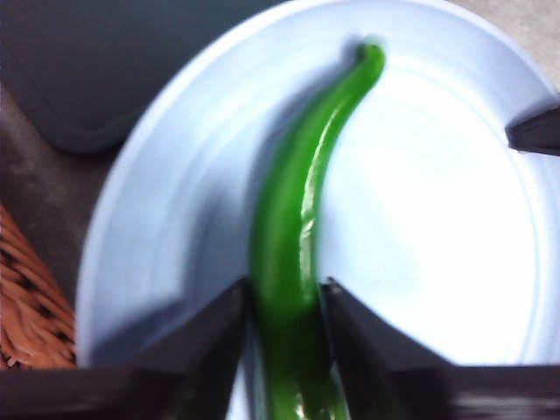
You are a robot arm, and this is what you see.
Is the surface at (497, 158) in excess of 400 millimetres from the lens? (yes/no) no
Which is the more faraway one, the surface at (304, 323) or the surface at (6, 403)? the surface at (304, 323)
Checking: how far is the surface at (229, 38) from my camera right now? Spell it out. one hundred twenty-six millimetres
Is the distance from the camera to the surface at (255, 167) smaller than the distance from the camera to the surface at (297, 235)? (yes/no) no
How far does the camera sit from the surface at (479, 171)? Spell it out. one hundred ninety-seven millimetres
